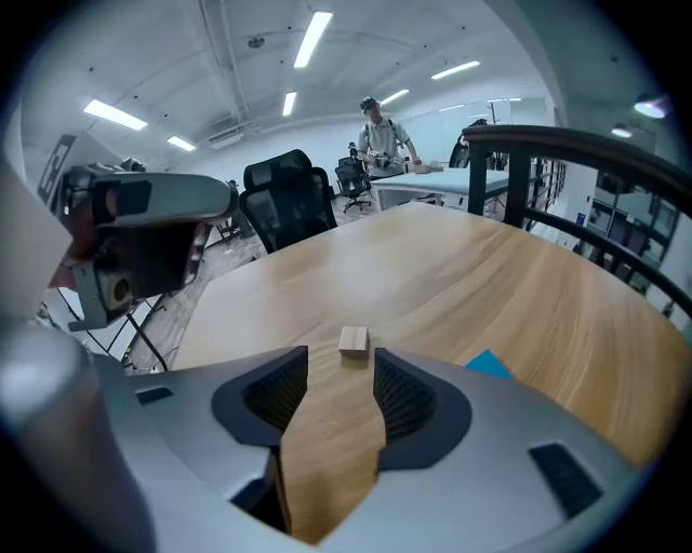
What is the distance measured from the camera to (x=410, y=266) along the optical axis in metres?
0.275

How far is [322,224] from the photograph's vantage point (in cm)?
93.3

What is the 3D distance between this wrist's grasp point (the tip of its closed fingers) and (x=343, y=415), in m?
0.078

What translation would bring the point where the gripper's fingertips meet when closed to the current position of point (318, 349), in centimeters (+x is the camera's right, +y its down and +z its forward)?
(-2.1, 4.0, 8.0)

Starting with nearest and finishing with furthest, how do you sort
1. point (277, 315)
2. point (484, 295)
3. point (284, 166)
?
point (484, 295) < point (277, 315) < point (284, 166)

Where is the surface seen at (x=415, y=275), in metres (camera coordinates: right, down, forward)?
(0.120, 0.006, 0.251)

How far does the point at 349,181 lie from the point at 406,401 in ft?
11.937

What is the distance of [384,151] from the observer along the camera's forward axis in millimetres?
1490

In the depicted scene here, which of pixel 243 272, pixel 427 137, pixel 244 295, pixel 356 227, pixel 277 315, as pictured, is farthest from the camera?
pixel 427 137

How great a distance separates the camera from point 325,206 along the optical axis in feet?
2.974

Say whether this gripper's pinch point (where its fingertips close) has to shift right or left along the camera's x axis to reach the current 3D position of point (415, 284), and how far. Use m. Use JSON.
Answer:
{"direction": "right", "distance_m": 0.120}

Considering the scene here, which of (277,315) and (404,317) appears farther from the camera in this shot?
(277,315)

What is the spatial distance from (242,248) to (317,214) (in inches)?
134.56

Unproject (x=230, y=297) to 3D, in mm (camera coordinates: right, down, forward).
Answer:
(-252, 58, 330)

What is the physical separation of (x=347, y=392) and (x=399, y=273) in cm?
19.4

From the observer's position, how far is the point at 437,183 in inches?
34.23

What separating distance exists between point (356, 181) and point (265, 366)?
3631mm

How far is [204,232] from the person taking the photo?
11.0 cm

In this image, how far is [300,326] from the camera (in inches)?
8.75

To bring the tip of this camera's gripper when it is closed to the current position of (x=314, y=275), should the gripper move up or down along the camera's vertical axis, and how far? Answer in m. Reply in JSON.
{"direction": "up", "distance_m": 0.046}

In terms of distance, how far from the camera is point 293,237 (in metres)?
0.902

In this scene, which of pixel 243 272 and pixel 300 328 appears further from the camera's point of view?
pixel 243 272

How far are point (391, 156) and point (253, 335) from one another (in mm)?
1967

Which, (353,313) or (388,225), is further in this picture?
(388,225)

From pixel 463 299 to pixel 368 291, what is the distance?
13.7 cm

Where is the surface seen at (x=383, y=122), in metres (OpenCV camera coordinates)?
(0.436, -1.565, 1.326)

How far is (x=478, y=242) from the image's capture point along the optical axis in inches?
11.05
